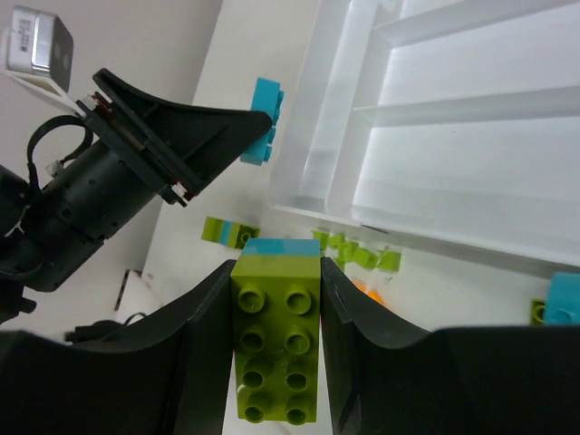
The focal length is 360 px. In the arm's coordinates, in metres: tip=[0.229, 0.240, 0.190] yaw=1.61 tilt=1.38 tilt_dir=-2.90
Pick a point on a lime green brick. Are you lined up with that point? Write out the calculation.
Lime green brick: at (275, 287)
Spot straight below the gripper: (279, 266)
Offset right in the picture ≈ 0.017 m
Offset up in the picture ≈ -0.015 m
Picture right, in the arm's axes = (cos(yaw), sin(yaw)) = (cos(1.61), sin(1.61)) = (-0.039, 0.999)
Picture up, in the arm's axes = (-sin(yaw), cos(yaw)) = (-0.999, -0.039)
Move = offset right × picture right + offset up × picture up = 0.017 × (-0.039, 0.999) + (-0.015) × (-0.999, -0.039) = (0.014, 0.018) m
Goal = tip + move = (0.229, 0.240) + (0.014, 0.018) = (0.243, 0.258) m
Length of the move = √(0.014² + 0.018²) = 0.023 m
Lined up (within 0.02 m)? 0.023 ≥ 0.02, so no
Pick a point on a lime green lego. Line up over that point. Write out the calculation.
Lime green lego: at (363, 257)
Spot straight below the gripper: (279, 266)
Offset right in the picture ≈ -0.065 m, after correcting for the viewing angle (in raw pixels, the point is right of the landing spot)
Offset up in the picture ≈ 0.052 m
Picture right, in the arm's axes = (cos(yaw), sin(yaw)) = (cos(1.61), sin(1.61)) = (-0.039, 0.999)
Picture up, in the arm's axes = (-sin(yaw), cos(yaw)) = (-0.999, -0.039)
Move = offset right × picture right + offset up × picture up = -0.065 × (-0.039, 0.999) + 0.052 × (-0.999, -0.039) = (-0.049, -0.067) m
Goal = tip + move = (0.229, 0.240) + (-0.049, -0.067) = (0.180, 0.173) m
Length of the move = √((-0.049)² + (-0.067)²) = 0.083 m
Lined up already (within 0.02 m)? 0.083 ≥ 0.02, so no
